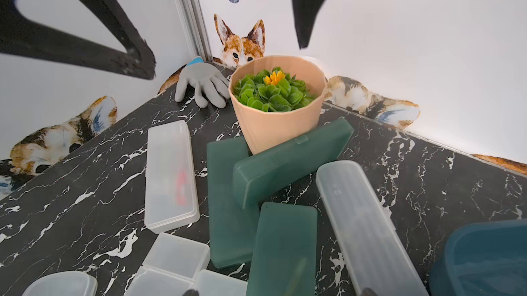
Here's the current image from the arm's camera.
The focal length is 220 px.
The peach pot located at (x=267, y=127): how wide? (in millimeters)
136 millimeters
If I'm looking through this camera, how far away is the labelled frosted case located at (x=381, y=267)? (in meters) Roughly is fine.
0.28 meters
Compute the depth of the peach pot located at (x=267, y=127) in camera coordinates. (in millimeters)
296 millimeters
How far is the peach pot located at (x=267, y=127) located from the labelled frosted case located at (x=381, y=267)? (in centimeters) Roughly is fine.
22 centimeters
